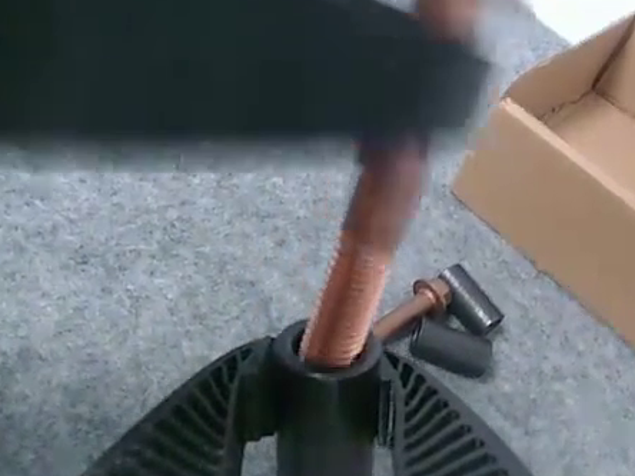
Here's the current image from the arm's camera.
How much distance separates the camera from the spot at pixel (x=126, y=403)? It's roughly 25 cm from the lens.
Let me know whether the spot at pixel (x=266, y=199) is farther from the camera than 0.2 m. Yes
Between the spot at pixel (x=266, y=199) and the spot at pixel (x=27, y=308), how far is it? I'd say 12 cm.
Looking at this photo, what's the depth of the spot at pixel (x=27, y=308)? Maybe 27 cm.
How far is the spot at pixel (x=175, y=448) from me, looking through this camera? Around 9 cm.
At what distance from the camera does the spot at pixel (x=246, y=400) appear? I'd say 11 cm.
